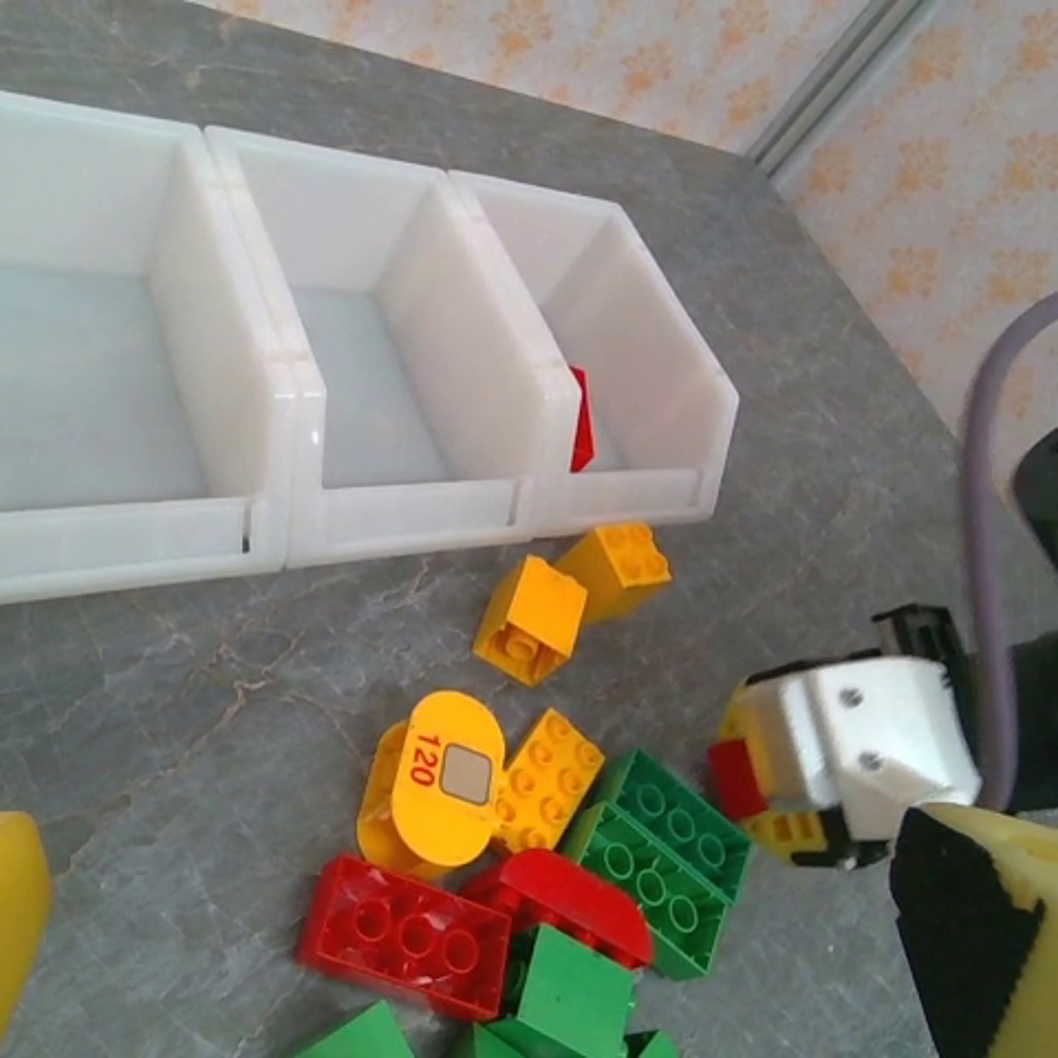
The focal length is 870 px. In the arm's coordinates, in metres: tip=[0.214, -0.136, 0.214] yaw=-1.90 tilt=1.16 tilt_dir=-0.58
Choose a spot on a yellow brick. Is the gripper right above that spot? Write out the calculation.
Yellow brick: at (554, 770)
Going straight down, the gripper lands at: (113, 1048)
Offset right in the picture ≈ 0.146 m
Offset up in the picture ≈ 0.104 m
Picture right, in the arm's axes = (cos(yaw), sin(yaw)) = (cos(-1.90), sin(-1.90)) = (-0.323, -0.946)
Picture up, in the arm's axes = (-sin(yaw), cos(yaw)) = (0.946, -0.323)
Move = offset right × picture right + offset up × picture up = 0.146 × (-0.323, -0.946) + 0.104 × (0.946, -0.323) = (0.051, -0.172) m
Target = tip + move = (0.214, -0.136) + (0.051, -0.172) = (0.265, -0.308) m
Length of the move = √(0.051² + (-0.172)²) = 0.179 m
Lined up (within 0.02 m)? 0.179 ≥ 0.02, so no
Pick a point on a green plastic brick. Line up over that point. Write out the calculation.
Green plastic brick: at (635, 783)
Going straight down, the gripper lands at: (113, 1048)
Offset right in the picture ≈ 0.185 m
Offset up in the picture ≈ 0.104 m
Picture right, in the arm's axes = (cos(yaw), sin(yaw)) = (cos(-1.90), sin(-1.90)) = (-0.323, -0.946)
Picture up, in the arm's axes = (-sin(yaw), cos(yaw)) = (0.946, -0.323)
Move = offset right × picture right + offset up × picture up = 0.185 × (-0.323, -0.946) + 0.104 × (0.946, -0.323) = (0.039, -0.209) m
Target = tip + move = (0.214, -0.136) + (0.039, -0.209) = (0.253, -0.345) m
Length of the move = √(0.039² + (-0.209)²) = 0.213 m
Already lined up (within 0.02 m)? 0.213 ≥ 0.02, so no
